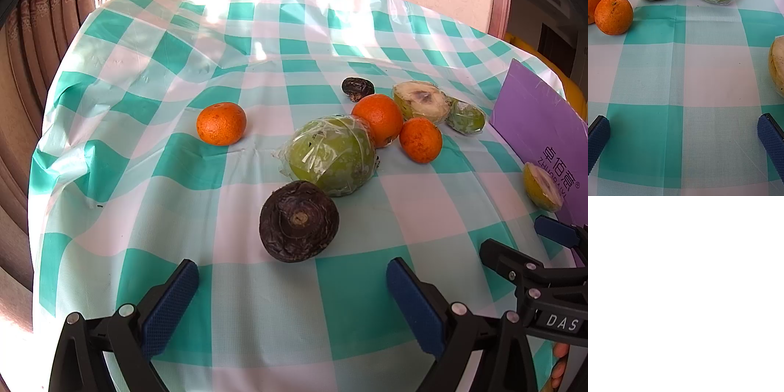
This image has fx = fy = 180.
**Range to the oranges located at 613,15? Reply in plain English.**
12.8cm.

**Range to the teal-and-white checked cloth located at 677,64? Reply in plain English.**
Estimated at 13.9cm.

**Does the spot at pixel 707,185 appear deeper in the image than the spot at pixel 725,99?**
no

